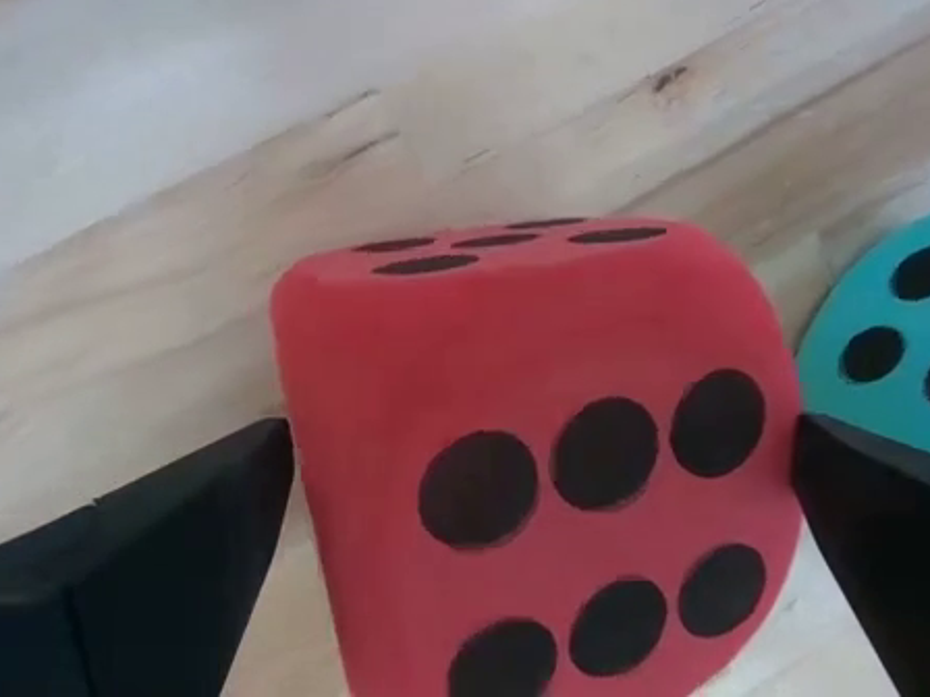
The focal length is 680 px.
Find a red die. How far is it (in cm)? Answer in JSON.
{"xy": [544, 467], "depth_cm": 9.0}
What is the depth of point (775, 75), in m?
0.18
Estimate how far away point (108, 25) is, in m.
0.13
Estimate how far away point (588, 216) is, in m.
0.17
